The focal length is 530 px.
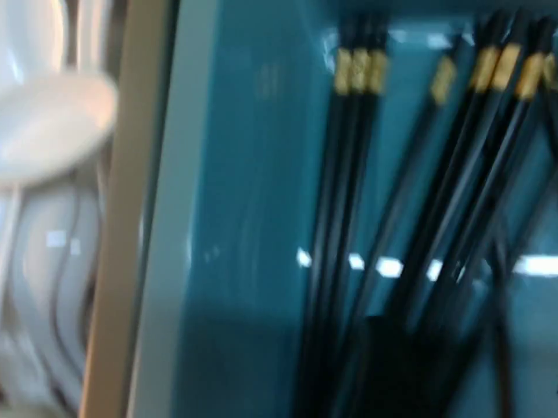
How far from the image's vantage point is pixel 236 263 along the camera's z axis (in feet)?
0.58

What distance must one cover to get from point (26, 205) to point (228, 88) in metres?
0.09

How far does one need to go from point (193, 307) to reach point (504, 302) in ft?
0.41

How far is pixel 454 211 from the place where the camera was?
0.692 feet

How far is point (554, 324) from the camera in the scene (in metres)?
0.21

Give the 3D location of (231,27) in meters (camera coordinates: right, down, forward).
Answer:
(-0.015, -0.058, 0.169)

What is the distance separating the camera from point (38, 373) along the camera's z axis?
0.18 m

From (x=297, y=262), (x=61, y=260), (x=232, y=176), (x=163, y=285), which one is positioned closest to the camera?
(x=163, y=285)

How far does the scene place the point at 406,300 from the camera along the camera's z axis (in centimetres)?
21.0

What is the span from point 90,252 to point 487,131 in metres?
0.16

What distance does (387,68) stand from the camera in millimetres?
228

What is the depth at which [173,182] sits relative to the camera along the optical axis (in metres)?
0.15

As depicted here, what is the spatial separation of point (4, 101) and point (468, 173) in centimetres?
17.5

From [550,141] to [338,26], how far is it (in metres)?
0.10

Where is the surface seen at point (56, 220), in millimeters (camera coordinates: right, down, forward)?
(-81, 4, 194)

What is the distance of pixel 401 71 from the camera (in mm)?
227

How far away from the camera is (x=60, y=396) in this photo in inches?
7.41

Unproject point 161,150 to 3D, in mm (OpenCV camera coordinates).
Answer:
(-35, -17, 157)

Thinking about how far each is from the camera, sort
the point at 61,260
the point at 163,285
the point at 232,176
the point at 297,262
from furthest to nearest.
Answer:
the point at 297,262 > the point at 61,260 > the point at 232,176 > the point at 163,285

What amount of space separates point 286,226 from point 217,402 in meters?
0.07

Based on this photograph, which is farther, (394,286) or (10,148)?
(394,286)

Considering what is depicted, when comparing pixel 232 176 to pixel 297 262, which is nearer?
pixel 232 176

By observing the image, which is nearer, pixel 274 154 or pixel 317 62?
pixel 274 154
